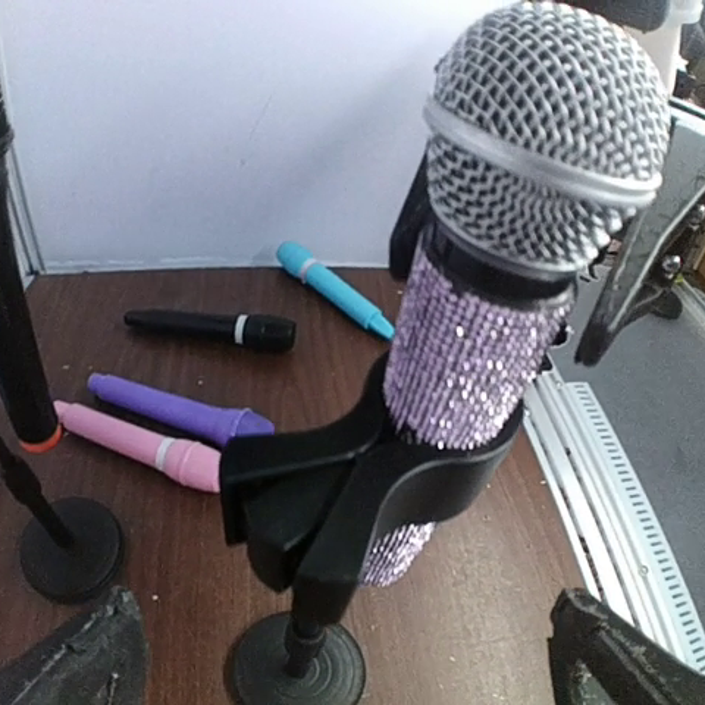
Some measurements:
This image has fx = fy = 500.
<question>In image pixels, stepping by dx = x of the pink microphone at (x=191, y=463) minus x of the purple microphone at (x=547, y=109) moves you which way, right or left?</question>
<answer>Left</answer>
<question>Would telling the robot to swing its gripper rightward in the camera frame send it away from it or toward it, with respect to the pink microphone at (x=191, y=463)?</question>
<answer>Away from it</answer>
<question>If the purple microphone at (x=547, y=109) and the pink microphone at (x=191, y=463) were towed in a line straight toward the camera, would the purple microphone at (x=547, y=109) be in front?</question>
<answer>Yes</answer>
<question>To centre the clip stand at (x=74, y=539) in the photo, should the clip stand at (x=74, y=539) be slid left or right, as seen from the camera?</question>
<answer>Right</answer>
